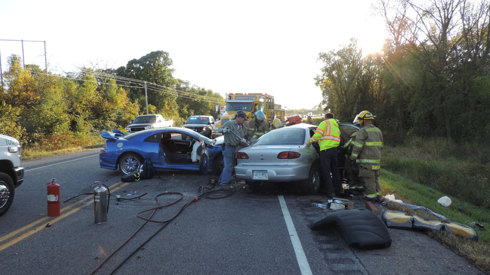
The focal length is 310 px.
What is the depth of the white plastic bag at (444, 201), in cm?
777.3
